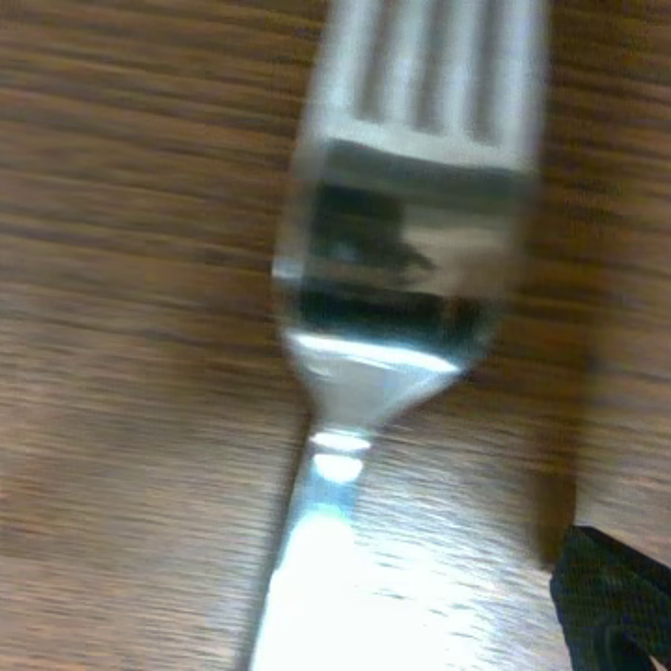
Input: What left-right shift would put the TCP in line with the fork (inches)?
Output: Right: 0.8in.
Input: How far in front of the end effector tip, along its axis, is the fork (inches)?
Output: 0.3in.
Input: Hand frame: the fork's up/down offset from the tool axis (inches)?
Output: Up: 2.4in.
